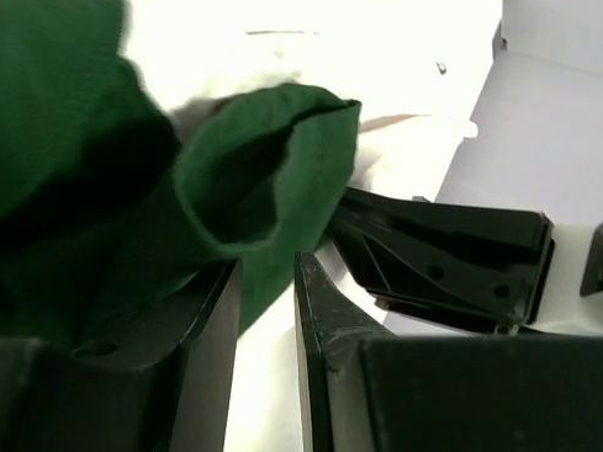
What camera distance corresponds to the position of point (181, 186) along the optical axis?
0.416 feet

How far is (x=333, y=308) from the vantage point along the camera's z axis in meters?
0.097

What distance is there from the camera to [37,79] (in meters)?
0.082

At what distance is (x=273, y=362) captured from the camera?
1.275 feet

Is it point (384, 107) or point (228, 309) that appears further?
point (384, 107)

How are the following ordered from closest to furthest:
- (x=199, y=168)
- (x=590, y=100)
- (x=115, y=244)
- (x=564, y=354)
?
(x=564, y=354)
(x=115, y=244)
(x=199, y=168)
(x=590, y=100)

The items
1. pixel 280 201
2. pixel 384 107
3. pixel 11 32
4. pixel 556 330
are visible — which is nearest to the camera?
pixel 11 32

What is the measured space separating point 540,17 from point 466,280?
62.0 cm

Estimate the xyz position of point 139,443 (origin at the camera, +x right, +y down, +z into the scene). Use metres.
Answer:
(-0.021, 0.028, 0.062)

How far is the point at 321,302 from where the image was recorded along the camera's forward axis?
0.101 m

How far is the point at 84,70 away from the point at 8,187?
2.7 cm

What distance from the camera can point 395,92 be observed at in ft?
1.202

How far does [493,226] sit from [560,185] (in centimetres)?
67.2

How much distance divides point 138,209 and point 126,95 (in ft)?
0.093

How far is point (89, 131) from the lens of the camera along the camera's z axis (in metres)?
0.106

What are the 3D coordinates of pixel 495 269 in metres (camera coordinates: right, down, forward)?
(0.102, 0.023, 0.260)

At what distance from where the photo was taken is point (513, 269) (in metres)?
0.257

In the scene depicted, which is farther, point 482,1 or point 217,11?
point 482,1

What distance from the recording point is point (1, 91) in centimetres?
7.6

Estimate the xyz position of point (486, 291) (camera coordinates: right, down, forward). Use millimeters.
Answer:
(93, 33, 248)

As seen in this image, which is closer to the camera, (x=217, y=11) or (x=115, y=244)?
(x=115, y=244)

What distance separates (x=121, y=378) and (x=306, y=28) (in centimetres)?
19.7

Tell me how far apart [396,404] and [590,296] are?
0.799 feet
